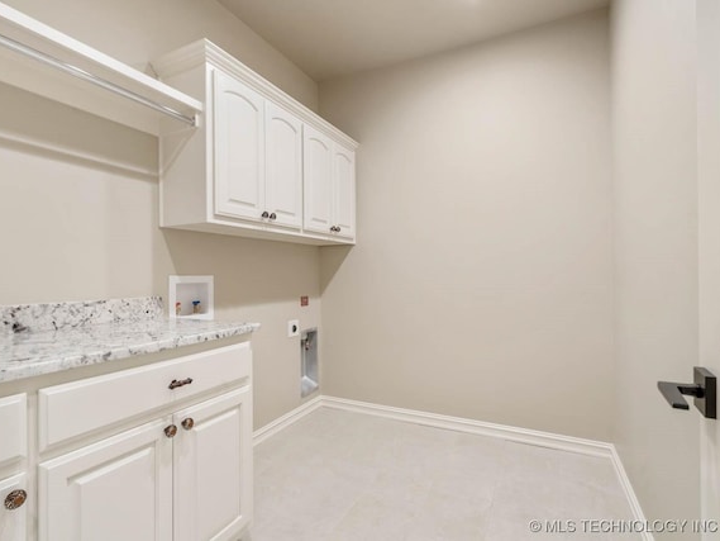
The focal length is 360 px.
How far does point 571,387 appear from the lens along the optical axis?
2.32 metres

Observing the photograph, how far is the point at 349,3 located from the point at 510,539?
2.91 meters

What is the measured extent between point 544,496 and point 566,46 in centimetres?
263

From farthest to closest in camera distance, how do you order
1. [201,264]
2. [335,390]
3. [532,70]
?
[335,390] > [532,70] > [201,264]

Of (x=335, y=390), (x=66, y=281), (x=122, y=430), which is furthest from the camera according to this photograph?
(x=335, y=390)

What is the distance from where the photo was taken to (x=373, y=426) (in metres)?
2.66

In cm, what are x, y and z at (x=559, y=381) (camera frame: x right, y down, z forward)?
(128, 71, 235)

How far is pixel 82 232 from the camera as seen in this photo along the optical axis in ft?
4.87

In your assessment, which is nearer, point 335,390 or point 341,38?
point 341,38

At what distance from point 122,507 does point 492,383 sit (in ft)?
7.18

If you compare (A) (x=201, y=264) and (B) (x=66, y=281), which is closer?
(B) (x=66, y=281)

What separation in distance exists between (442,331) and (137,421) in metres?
2.04

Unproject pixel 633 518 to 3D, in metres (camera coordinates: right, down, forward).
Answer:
(1.24, 1.12, 1.67)

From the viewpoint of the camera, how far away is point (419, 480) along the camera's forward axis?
1.96 m

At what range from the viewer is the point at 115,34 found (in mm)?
1609

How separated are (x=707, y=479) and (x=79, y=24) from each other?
2.38 meters

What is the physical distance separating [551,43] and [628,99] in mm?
891

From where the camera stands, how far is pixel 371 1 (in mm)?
2182

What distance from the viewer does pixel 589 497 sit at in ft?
6.04

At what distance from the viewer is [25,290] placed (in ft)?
4.30

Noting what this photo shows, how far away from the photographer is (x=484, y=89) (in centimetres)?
254

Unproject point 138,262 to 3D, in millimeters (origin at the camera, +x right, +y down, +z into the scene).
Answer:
(-1039, -35, 1682)

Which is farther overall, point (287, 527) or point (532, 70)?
point (532, 70)
